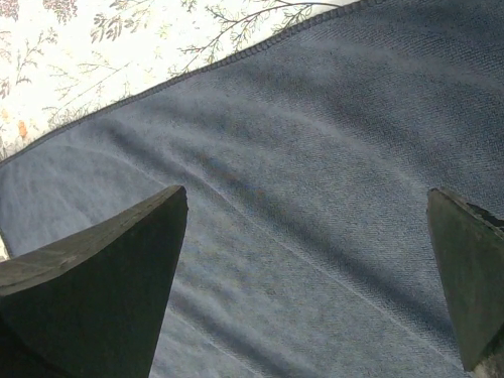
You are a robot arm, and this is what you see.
Ignoring sideways offset, the towel located at <361, 116> is ahead of the fingertips along the approach axis by 79 mm.
The lateral shift required before the jaws line up with the towel located at <361, 116> is 29 mm right.
